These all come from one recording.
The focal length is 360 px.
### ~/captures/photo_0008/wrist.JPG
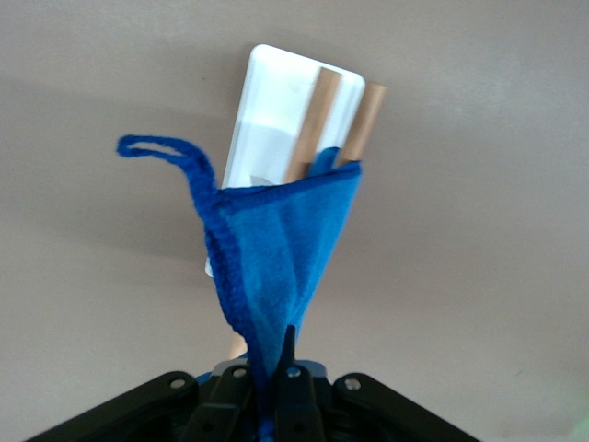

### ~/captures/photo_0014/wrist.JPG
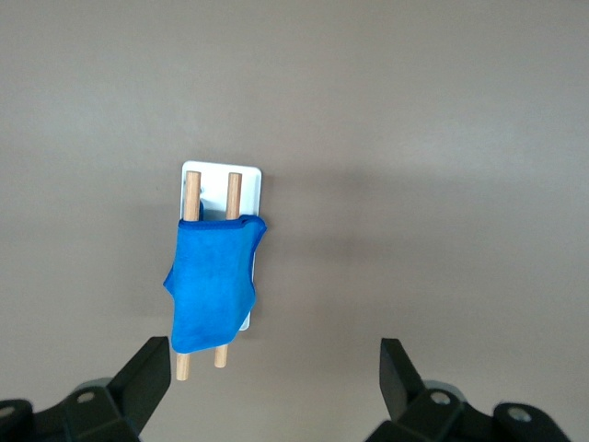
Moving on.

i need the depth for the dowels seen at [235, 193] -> About 15.6 inches.
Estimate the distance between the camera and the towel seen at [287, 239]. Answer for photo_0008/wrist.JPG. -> About 6.8 inches.
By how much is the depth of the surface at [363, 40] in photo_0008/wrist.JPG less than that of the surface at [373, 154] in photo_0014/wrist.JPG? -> 7.5 inches.
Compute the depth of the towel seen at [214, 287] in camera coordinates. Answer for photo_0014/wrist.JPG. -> About 15.8 inches.
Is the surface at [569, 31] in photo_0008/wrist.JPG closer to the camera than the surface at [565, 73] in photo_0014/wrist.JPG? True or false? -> True.
